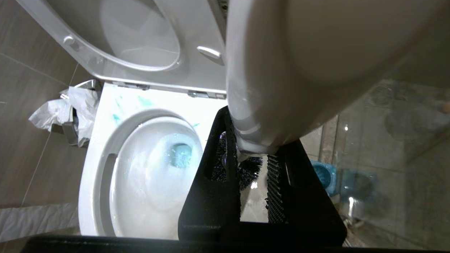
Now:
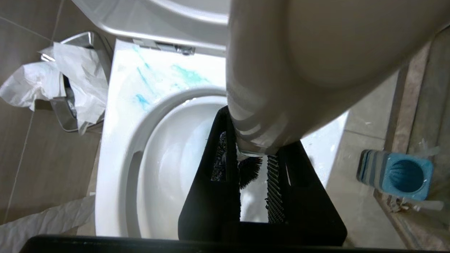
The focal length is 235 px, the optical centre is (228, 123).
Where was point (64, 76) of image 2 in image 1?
[73, 108]
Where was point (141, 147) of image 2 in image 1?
[115, 150]
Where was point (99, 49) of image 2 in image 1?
[98, 90]
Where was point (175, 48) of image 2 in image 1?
[137, 86]
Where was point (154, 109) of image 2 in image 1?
[123, 123]
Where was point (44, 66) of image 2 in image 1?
[61, 102]
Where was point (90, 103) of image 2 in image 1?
[88, 126]
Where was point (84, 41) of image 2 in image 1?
[89, 85]
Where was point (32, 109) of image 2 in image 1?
[49, 130]
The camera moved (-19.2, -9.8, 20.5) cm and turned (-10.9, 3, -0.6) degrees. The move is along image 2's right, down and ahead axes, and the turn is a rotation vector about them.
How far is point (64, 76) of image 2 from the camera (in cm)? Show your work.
In image 1: (73, 108)
Lens distortion: small
With the camera's turn undone = (73, 108) rotated by (10.9, -3, 0.6) degrees = (50, 59)
Disparity in y = 59 - 76 = -17 px
Pixels from centre = 59 - 123 = -64 px
Depth = (focal length * move down - pixels from centre * move ahead) / disparity = (235 * (-9.8) - (-64) * 20.5) / (-17) = (-2303 - (-1312)) / (-17) = -991 / (-17) = 58.3 cm
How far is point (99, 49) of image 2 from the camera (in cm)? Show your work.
In image 1: (98, 90)
Lens distortion: small
With the camera's turn undone = (98, 90) rotated by (10.9, -3, 0.6) degrees = (75, 39)
Disparity in x = 75 - 99 = -24 px
Pixels from centre = 75 - 228 = -153 px
Depth = (focal length * move right - pixels from centre * move ahead) / disparity = (235 * (-19.2) - (-153) * 20.5) / (-24) = (-4512 - (-3136.5)) / (-24) = -1375.5 / (-24) = 57.3 cm
